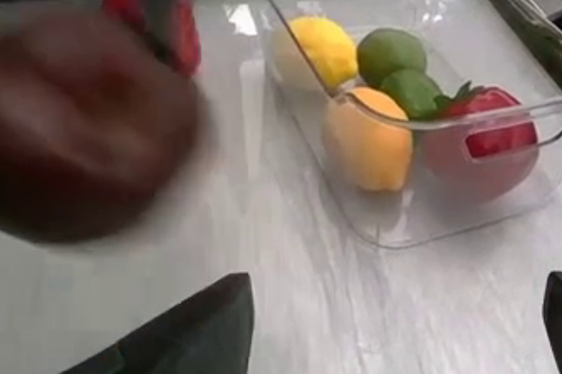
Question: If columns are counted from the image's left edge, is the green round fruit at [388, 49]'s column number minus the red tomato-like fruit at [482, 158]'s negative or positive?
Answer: negative

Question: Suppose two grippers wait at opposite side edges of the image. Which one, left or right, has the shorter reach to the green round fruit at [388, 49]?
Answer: right

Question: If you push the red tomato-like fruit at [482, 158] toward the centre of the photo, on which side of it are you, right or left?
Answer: right

